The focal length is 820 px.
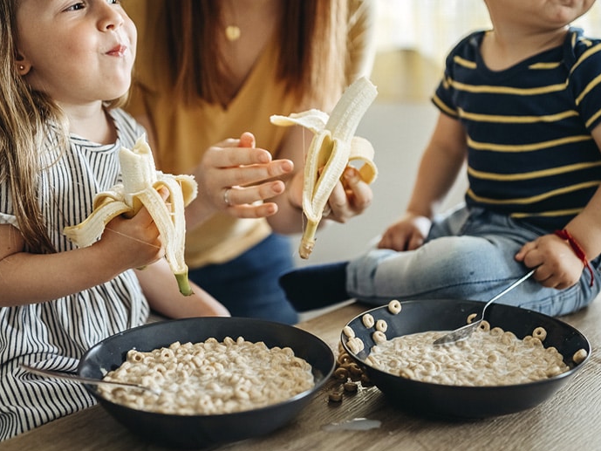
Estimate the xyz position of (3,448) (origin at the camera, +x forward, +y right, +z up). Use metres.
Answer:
(0.84, -0.30, -0.23)

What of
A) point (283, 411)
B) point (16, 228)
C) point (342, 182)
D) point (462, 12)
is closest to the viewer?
point (283, 411)

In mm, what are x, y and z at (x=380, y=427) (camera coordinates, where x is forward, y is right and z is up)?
(882, 85, -214)

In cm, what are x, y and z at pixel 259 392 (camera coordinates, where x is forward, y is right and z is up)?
(85, -4, -17)

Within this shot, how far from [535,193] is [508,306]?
1.04ft

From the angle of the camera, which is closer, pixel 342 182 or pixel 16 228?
pixel 16 228

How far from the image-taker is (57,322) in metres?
1.11

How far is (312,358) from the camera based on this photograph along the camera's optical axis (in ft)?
3.02

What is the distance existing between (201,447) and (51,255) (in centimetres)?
31

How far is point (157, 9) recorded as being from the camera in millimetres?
1559

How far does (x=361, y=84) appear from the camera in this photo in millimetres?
1013

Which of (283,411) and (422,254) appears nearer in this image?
(283,411)

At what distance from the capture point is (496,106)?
4.30ft

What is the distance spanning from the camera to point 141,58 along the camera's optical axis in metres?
1.56

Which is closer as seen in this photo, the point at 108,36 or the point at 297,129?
the point at 108,36

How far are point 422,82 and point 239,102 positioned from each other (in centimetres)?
92

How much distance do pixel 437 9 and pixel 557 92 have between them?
116cm

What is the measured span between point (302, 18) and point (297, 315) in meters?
0.80

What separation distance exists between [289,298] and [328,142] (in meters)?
0.42

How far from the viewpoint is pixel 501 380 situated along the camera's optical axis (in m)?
0.89

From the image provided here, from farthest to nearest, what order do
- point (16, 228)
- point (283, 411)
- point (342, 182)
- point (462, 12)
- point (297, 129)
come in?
point (462, 12), point (297, 129), point (342, 182), point (16, 228), point (283, 411)

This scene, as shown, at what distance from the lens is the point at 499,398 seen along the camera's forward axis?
839 mm

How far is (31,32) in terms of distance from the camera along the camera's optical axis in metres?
1.04
